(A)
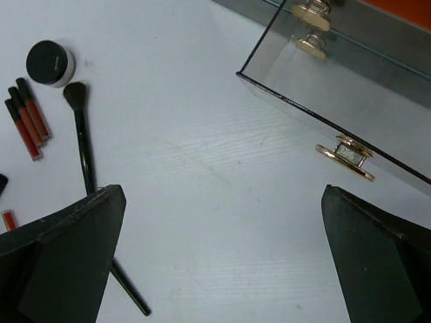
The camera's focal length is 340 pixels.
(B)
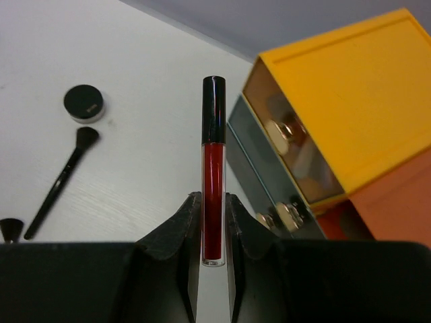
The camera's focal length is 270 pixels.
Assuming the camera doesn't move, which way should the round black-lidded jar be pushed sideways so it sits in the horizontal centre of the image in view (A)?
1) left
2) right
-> 2
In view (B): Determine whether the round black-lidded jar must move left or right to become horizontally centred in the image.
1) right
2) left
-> 1
